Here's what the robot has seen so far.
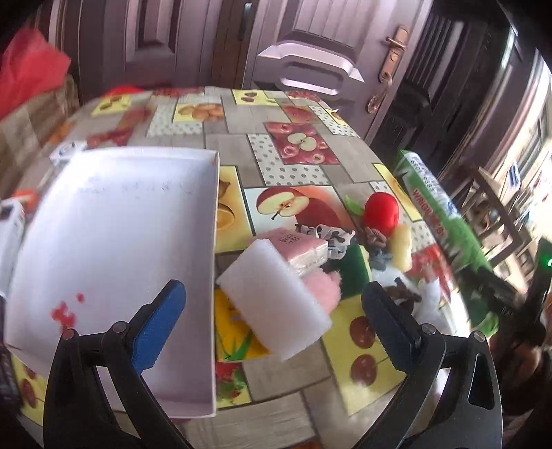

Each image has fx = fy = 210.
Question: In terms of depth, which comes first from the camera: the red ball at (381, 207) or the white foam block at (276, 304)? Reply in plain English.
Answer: Checking the red ball at (381, 207) against the white foam block at (276, 304), the one with less depth is the white foam block.

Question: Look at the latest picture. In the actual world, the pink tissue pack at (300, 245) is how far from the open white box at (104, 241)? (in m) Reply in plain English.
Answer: The straight-line distance between the pink tissue pack at (300, 245) and the open white box at (104, 241) is 0.227 m.

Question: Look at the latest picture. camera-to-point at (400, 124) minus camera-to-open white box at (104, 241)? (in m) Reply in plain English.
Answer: The distance from the camera to the point at (400, 124) exceeds that to the open white box at (104, 241) by 1.265 m.

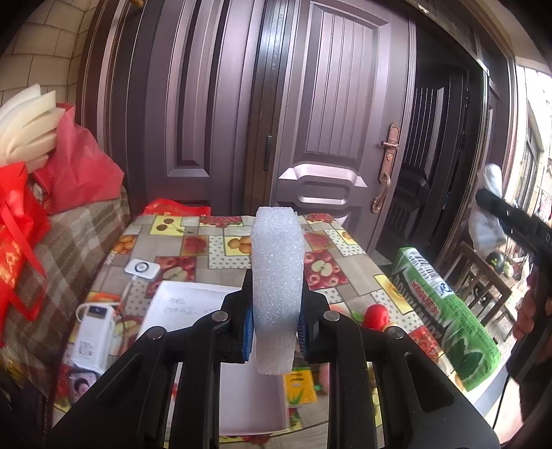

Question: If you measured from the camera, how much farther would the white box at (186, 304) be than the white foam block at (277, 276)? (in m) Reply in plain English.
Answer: Measured from the camera, the white box at (186, 304) sits behind the white foam block at (277, 276) by 0.339 m.

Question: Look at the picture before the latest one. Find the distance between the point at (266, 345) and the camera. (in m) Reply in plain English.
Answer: Along the camera's viewing axis, the point at (266, 345) is 0.148 m out.

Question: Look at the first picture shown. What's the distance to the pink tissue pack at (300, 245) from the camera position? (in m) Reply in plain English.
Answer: The camera is separated from the pink tissue pack at (300, 245) by 0.189 m.

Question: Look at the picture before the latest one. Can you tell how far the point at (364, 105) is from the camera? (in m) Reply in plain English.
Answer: The estimated depth of the point at (364, 105) from the camera is 0.889 m.

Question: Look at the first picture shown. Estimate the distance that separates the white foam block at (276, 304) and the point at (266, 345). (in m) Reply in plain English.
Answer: Measured point to point, the white foam block at (276, 304) and the point at (266, 345) are 0.037 m apart.

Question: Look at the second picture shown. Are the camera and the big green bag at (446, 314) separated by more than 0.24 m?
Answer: Yes.

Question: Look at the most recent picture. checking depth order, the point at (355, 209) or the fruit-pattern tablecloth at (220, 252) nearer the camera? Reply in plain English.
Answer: Comparing the point at (355, 209) with the fruit-pattern tablecloth at (220, 252), the nearer to the camera is the fruit-pattern tablecloth at (220, 252).

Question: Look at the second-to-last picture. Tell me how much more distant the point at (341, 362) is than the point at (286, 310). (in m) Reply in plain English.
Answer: The range offset of the point at (341, 362) beyond the point at (286, 310) is 0.037 m.

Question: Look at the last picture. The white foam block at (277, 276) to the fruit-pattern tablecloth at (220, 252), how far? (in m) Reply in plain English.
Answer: The direct distance between the white foam block at (277, 276) and the fruit-pattern tablecloth at (220, 252) works out to 0.560 m.

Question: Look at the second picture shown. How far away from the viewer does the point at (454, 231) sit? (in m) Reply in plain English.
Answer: The point at (454, 231) is at a depth of 1.269 m.

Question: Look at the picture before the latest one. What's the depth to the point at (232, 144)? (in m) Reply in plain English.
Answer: Along the camera's viewing axis, the point at (232, 144) is 0.369 m out.

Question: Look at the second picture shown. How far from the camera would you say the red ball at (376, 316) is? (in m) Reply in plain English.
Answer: In camera coordinates, the red ball at (376, 316) has a depth of 0.393 m.

